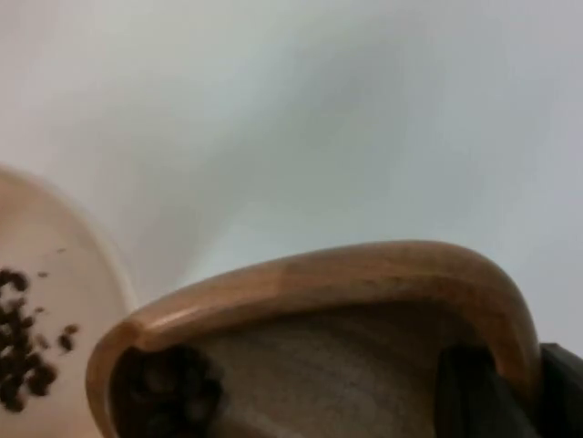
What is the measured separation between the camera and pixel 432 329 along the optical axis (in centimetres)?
11.9

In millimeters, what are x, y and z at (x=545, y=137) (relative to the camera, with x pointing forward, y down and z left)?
(379, -66, -172)

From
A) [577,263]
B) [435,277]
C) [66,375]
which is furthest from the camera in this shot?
[577,263]

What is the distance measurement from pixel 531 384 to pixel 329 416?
0.149 ft

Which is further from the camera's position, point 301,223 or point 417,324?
point 301,223

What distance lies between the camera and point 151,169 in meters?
0.36

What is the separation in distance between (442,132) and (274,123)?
0.370 feet

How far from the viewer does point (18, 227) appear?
343mm

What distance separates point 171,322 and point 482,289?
6.1 centimetres

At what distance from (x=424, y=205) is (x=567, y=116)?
4.58 inches

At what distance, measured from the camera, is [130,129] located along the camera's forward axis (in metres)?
0.36

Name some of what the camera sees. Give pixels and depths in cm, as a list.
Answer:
- cup (364,275): 10.7 cm

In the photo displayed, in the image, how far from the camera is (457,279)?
0.340 feet

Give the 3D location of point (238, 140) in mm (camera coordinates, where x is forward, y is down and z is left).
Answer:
(367, -63, 35)

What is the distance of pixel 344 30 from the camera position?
375 millimetres

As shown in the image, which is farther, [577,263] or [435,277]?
[577,263]

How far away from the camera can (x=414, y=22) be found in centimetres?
37.9

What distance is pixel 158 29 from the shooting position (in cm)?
36.8
